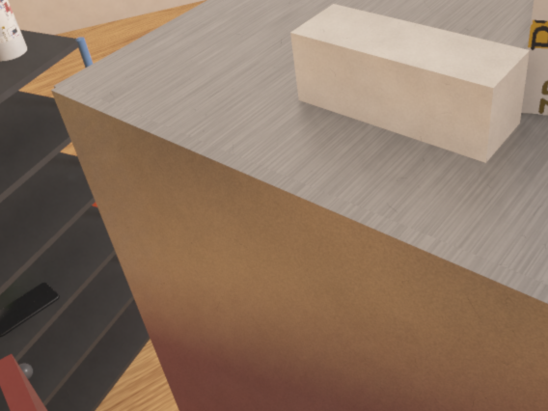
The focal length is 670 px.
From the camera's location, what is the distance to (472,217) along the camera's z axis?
9.91 inches

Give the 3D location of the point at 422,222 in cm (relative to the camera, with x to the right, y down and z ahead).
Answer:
(5.7, 0.7, 25.3)

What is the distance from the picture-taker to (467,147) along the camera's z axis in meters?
0.277

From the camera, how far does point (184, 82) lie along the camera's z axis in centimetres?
35.7

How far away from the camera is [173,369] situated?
1.688 ft

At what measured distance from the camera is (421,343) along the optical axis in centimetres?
27.8

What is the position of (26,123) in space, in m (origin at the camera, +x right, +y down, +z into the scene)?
(-0.576, -0.191, 1.603)

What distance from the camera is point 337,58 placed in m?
0.297

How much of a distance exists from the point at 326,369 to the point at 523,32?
0.690 feet

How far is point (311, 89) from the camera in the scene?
0.320m

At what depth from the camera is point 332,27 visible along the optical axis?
306mm

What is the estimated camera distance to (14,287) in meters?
1.714

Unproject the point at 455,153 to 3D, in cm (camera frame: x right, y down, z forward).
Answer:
(7.8, -2.2, 28.3)

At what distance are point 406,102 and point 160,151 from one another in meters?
0.121

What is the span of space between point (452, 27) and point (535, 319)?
202mm

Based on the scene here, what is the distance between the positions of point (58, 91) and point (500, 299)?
0.836 ft
